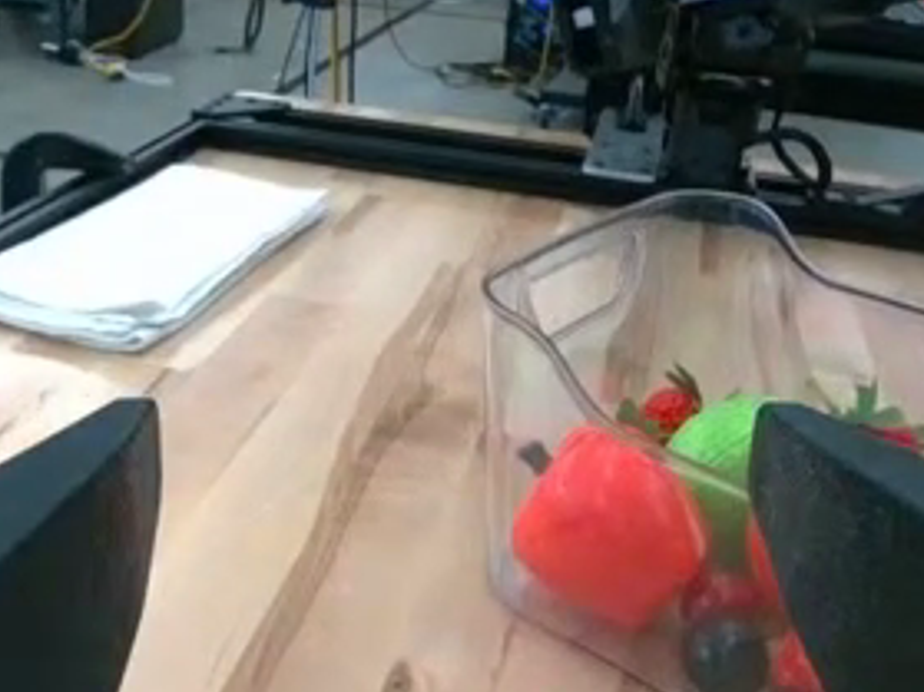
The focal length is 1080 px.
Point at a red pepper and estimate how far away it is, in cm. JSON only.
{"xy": [607, 534], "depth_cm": 33.9}
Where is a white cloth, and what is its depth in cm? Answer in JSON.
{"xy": [107, 283], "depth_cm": 58.6}
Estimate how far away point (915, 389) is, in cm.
56.0
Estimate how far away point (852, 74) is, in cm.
104.1
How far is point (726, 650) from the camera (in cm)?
32.2
